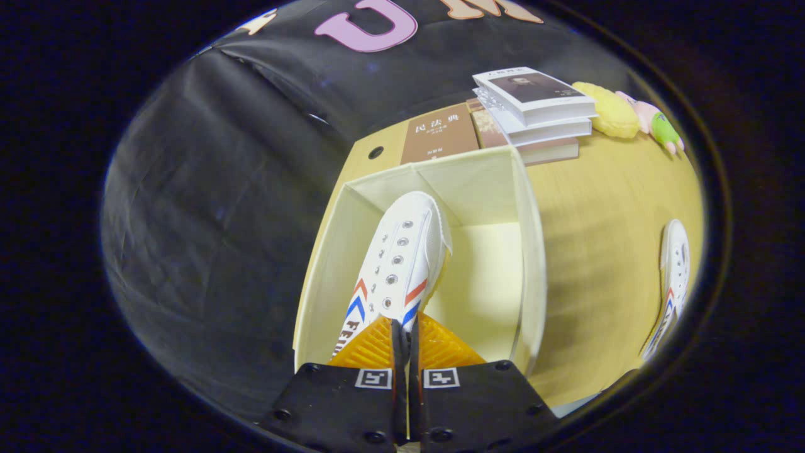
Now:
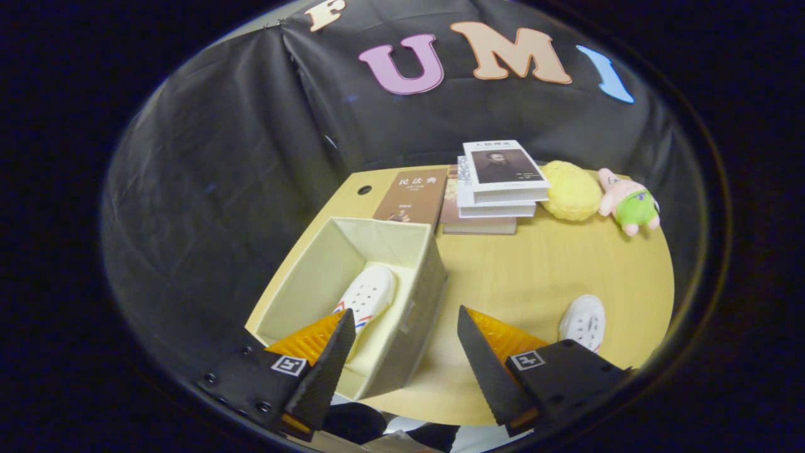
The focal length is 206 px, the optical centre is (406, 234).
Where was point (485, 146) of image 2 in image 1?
[500, 74]
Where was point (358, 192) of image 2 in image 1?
[370, 157]
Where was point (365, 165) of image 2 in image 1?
[365, 129]
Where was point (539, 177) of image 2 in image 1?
[579, 93]
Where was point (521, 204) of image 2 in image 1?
[575, 122]
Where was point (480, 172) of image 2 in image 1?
[514, 94]
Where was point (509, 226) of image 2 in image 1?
[571, 147]
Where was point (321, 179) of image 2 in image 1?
[322, 159]
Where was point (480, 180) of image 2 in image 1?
[521, 100]
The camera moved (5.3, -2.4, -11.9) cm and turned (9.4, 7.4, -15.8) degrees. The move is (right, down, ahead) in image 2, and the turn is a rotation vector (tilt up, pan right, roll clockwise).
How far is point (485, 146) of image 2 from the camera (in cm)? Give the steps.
Match in image 1: (500, 74)
Lens distortion: too large to triangulate
Depth by eye ≈ 51.6 cm
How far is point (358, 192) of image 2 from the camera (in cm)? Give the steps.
Match in image 1: (370, 157)
Lens distortion: too large to triangulate
Depth by eye ≈ 73.1 cm
